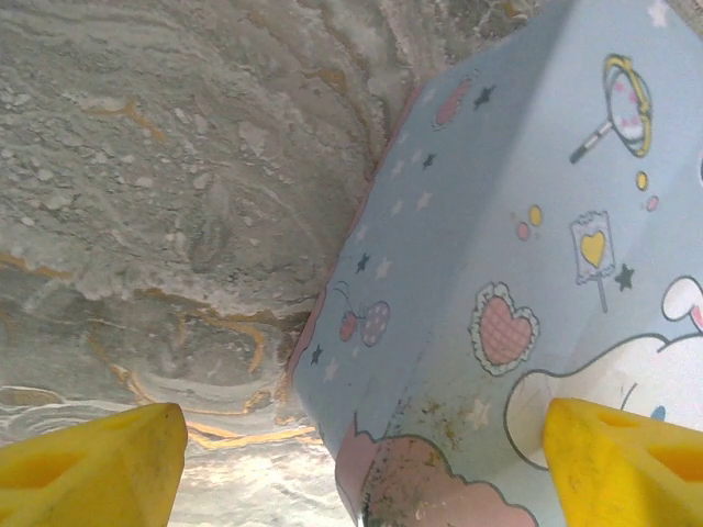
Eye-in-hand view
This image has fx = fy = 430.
Tell me if pixel [591, 433] is farther away than pixel [285, 202].
[A] No
[B] Yes
-> [A] No
What's the depth to pixel [220, 492]?
[A] 14.4 cm
[B] 8.2 cm
-> [A] 14.4 cm
Let me know the depth of pixel [36, 73].
[A] 7.8 cm
[B] 11.3 cm
-> [B] 11.3 cm
the depth at pixel [219, 75]?
[A] 7.7 cm
[B] 21.8 cm
[C] 36.5 cm
[D] 13.0 cm
-> [D] 13.0 cm
the depth at pixel [242, 181]?
[A] 91.6 cm
[B] 48.5 cm
[C] 13.6 cm
[D] 25.6 cm
-> [C] 13.6 cm
the camera and pixel [138, 246] more than 5.8 cm apart?
[A] Yes
[B] No
-> [A] Yes
